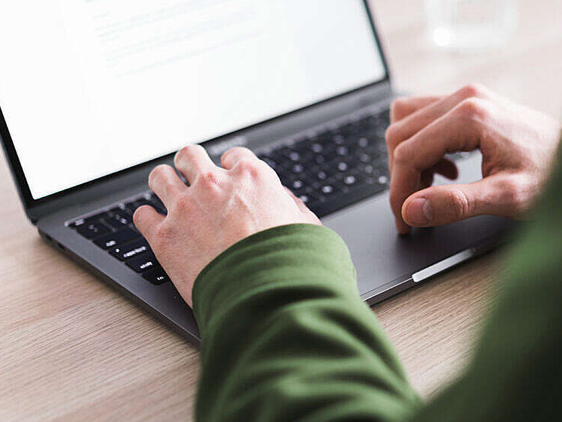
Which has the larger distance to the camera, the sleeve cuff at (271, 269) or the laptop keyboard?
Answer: the laptop keyboard
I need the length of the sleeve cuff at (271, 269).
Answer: 8.9 centimetres
